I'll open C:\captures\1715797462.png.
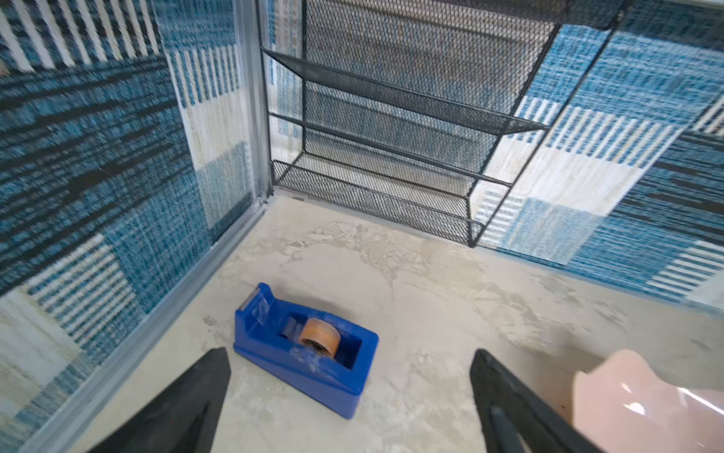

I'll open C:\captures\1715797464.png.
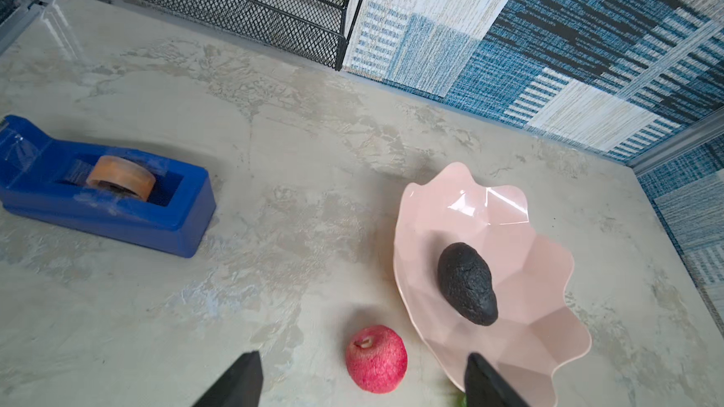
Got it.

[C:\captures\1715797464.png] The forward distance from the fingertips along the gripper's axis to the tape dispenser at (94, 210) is 13 cm.
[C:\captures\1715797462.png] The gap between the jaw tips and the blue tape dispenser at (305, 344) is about 17 cm.
